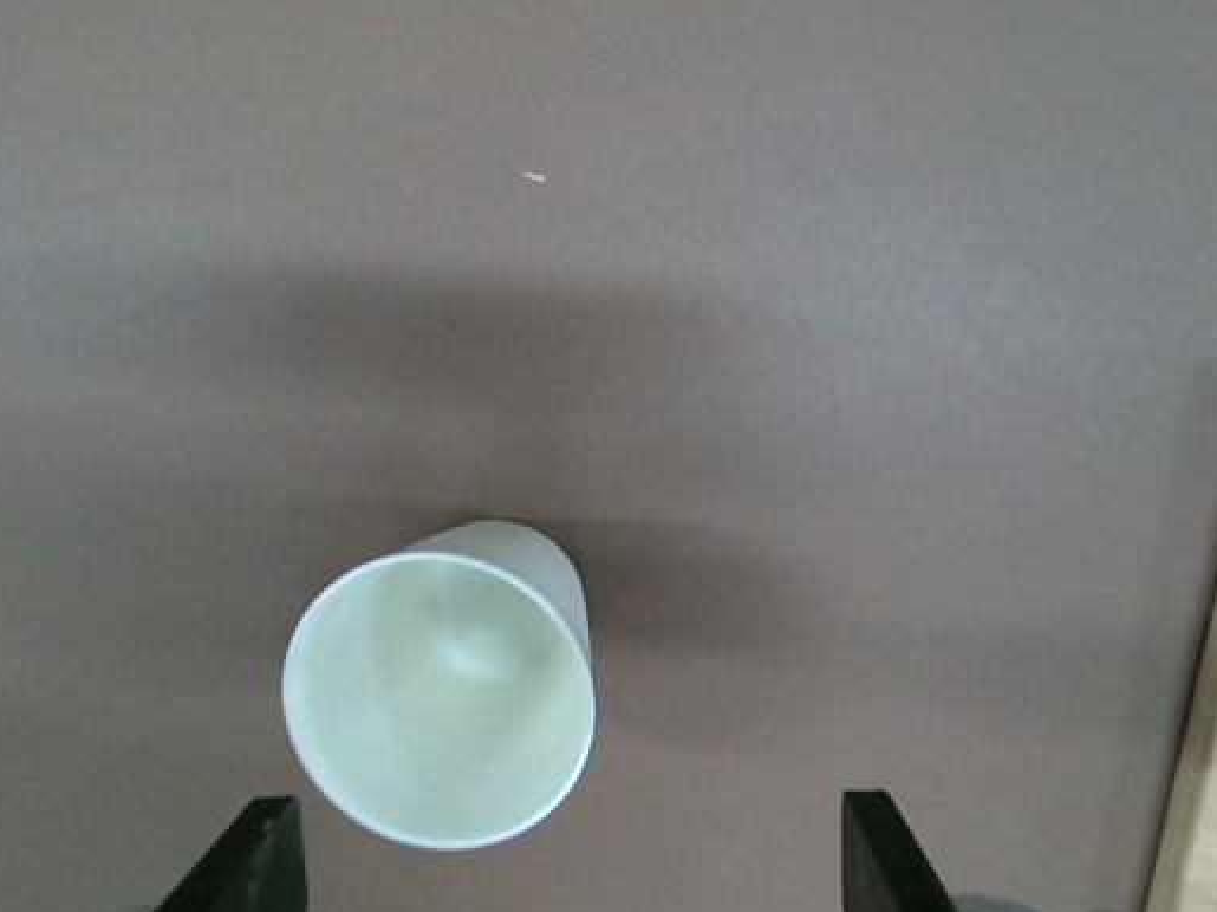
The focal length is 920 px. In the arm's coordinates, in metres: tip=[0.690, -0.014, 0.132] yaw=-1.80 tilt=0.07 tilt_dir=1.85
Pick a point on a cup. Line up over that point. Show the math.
Cup: at (440, 688)
Going straight down, the gripper lands at: (599, 683)
Gap right in the picture ≈ -0.056 m
Gap up in the picture ≈ -0.025 m
Picture right, in the arm's axes = (cos(yaw), sin(yaw)) = (cos(-1.80), sin(-1.80)) = (-0.227, -0.974)
Picture up, in the arm's axes = (-sin(yaw), cos(yaw)) = (0.974, -0.227)
Move = gap right × picture right + gap up × picture up = -0.056 × (-0.227, -0.974) + (-0.025) × (0.974, -0.227) = (-0.012, 0.060) m
Goal = tip + move = (0.690, -0.014) + (-0.012, 0.060) = (0.678, 0.046) m
Distance to move = √((-0.012)² + 0.060²) = 0.061 m
Lined up before moving (within 0.02 m)? 0.061 ≥ 0.02, so no
